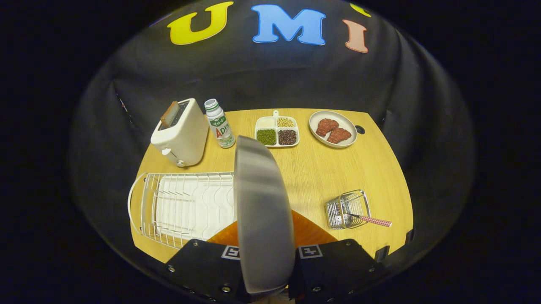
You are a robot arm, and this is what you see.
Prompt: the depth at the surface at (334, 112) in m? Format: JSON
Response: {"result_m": 0.54}

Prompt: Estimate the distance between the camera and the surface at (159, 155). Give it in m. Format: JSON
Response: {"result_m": 0.44}

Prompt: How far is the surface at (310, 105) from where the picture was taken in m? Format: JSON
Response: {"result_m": 0.73}

